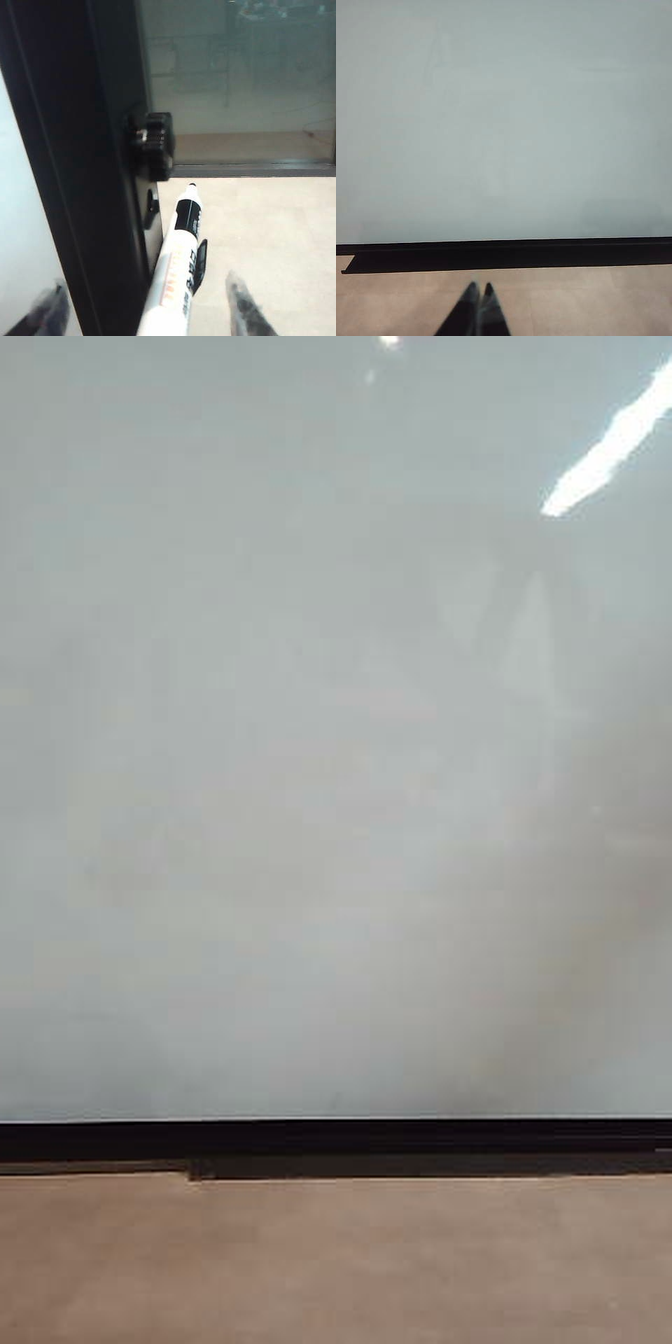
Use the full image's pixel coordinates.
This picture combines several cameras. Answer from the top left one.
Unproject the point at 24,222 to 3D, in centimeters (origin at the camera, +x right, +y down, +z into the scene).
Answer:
(-20.2, 7.8, 46.0)

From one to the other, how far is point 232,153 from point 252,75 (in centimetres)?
45.4

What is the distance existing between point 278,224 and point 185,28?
1053mm

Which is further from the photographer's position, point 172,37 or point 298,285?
point 172,37

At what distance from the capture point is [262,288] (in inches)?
45.64

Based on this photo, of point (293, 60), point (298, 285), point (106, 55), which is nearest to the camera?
point (106, 55)

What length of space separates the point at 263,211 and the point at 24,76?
62.89 inches

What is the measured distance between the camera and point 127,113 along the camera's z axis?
0.094 m

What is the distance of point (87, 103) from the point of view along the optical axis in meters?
0.082

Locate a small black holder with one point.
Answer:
(199, 264)

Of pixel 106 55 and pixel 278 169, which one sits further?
pixel 278 169

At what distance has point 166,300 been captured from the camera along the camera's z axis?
10.0 centimetres

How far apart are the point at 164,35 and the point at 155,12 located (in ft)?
0.358

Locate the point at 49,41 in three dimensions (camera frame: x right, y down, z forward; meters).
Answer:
(-0.028, -0.029, 0.075)

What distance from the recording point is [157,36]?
1609 mm

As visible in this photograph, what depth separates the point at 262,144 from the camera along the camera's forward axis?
5.980ft

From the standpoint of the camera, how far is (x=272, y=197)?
168.0 centimetres

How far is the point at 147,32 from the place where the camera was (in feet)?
5.266

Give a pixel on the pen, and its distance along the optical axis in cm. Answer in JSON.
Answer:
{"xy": [177, 274], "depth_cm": 11.0}

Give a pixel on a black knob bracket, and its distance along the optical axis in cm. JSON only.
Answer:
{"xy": [153, 143], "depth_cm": 9.6}
